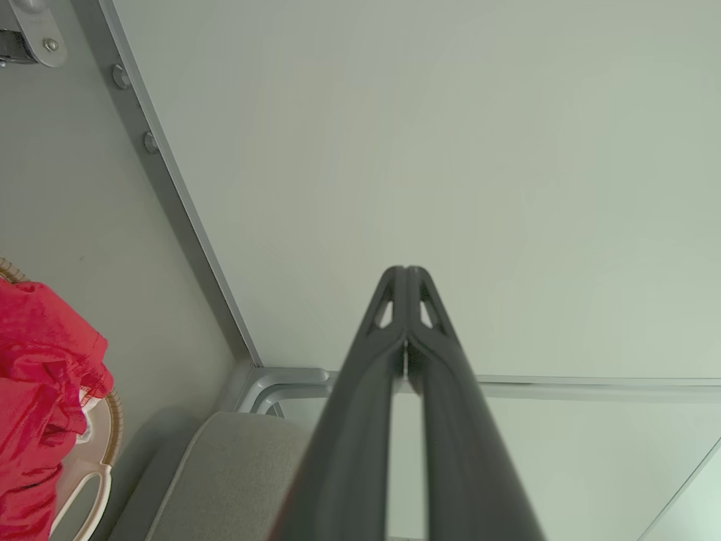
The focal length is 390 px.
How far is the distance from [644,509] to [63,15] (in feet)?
6.042

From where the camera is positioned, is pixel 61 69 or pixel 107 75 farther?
pixel 107 75

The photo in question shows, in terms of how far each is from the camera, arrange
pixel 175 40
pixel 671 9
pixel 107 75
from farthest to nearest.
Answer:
pixel 107 75, pixel 175 40, pixel 671 9

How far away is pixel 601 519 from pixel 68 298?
5.246ft

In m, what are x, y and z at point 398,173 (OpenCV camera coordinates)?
(0.062, -0.151, 0.593)

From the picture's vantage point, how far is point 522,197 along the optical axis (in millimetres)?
579

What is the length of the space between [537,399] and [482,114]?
2.263 feet

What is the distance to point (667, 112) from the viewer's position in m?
0.459

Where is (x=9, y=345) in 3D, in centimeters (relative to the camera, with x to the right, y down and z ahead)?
(-31.3, 6.7, 36.3)

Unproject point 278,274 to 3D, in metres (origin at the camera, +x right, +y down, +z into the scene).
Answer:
(-0.154, 0.006, 0.767)

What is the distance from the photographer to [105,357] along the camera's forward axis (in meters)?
0.620

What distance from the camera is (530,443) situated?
100.2 centimetres

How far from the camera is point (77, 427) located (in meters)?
0.400

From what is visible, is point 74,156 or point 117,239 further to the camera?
point 117,239

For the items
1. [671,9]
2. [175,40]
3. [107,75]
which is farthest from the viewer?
[107,75]

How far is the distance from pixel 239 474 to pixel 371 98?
0.582 meters

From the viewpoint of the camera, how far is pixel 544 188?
22.09 inches

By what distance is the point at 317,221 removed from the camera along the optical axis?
67.6 centimetres

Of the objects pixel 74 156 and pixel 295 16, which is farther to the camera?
pixel 74 156

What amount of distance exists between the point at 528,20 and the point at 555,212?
0.916 feet

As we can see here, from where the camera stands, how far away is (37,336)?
376 mm

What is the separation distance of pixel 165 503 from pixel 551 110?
77.5cm

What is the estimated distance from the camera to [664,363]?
75.0 centimetres
